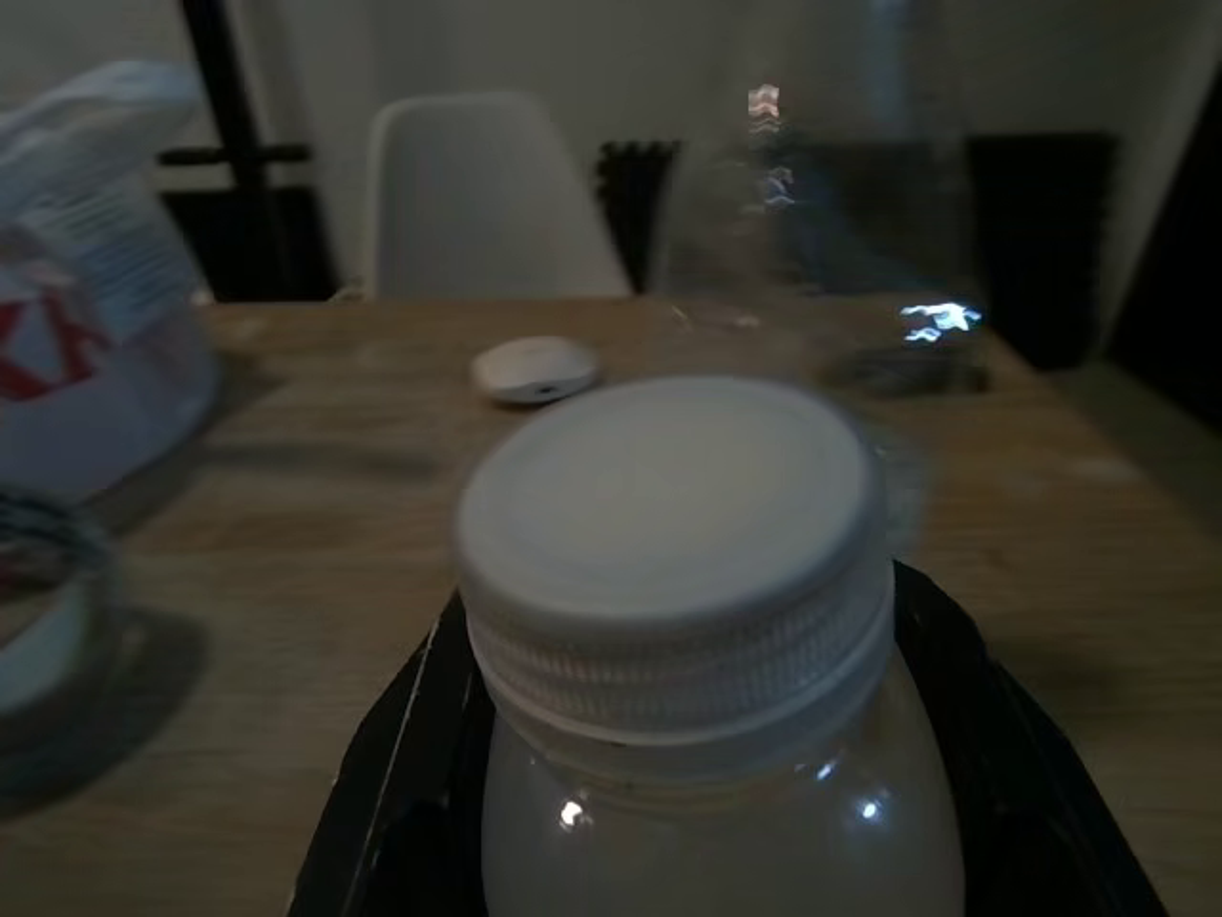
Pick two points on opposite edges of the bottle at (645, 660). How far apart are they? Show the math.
True size ~ 3.6 cm
Edge pixels: (483, 674), (893, 640)
Apparent size = sqrt((893 - 483)**2 + (674 - 640)**2) = 411 px
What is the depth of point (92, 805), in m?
0.21
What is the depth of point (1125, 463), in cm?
35.1
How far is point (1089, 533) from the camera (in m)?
0.31
